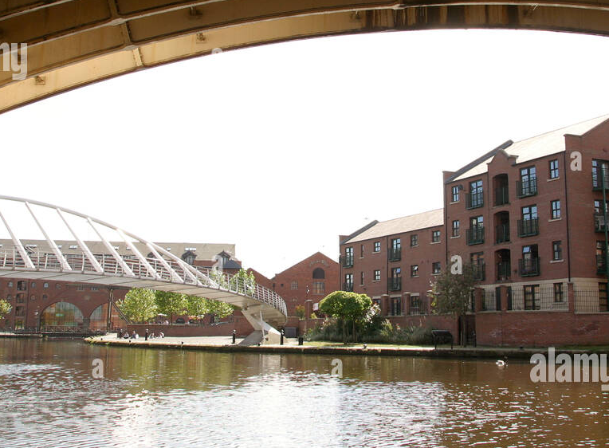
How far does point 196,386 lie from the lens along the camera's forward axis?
71.1 ft

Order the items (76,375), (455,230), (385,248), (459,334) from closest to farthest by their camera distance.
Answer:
(76,375), (459,334), (455,230), (385,248)

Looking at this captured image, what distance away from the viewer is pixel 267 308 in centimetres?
5418

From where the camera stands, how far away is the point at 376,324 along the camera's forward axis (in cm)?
4217

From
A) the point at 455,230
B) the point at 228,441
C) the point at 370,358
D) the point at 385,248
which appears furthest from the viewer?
the point at 385,248

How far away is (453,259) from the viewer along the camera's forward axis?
134 ft

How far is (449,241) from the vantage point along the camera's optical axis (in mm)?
46534

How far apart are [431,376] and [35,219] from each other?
32029mm

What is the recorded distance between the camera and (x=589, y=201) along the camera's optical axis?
3719 cm

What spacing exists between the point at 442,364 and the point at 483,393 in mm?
10027

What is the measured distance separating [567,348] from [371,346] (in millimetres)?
10694

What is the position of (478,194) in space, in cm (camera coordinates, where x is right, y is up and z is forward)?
(1106, 185, 4407)

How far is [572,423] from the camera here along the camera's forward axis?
12.8 m

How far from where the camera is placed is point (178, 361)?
34.0 meters

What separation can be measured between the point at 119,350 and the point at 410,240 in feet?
72.1

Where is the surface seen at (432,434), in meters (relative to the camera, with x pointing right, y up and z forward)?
(2.19, -3.59, 12.03)

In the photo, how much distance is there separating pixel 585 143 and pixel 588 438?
2922 centimetres

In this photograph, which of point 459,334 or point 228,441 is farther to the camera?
point 459,334

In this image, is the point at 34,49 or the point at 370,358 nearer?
the point at 34,49

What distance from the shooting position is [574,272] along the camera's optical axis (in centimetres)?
3595

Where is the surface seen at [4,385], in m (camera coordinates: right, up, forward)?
(-8.83, -4.75, 21.40)

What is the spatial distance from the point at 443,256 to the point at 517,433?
119 ft

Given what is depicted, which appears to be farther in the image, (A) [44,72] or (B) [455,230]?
(B) [455,230]
